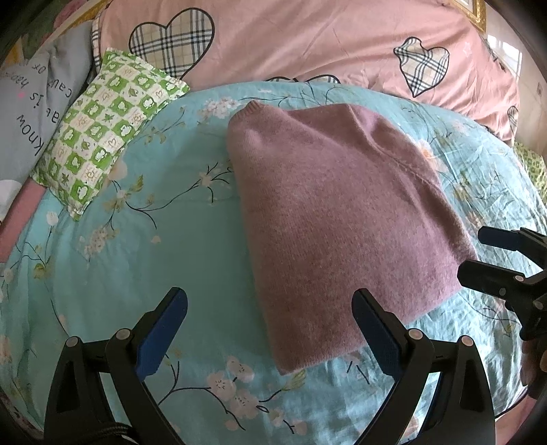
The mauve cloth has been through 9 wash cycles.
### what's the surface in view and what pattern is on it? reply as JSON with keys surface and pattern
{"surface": "bed", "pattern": "floral"}

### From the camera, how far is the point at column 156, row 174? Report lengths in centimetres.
28.0 centimeters

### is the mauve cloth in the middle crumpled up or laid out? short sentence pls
The mauve cloth is laid out fairly flat.

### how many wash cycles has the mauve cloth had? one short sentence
The mauve cloth has had 9 wash cycles.

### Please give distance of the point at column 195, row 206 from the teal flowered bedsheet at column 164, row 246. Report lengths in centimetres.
6.4 centimeters

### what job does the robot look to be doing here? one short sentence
It seems to be handling or folding a piece of mauve fabric.

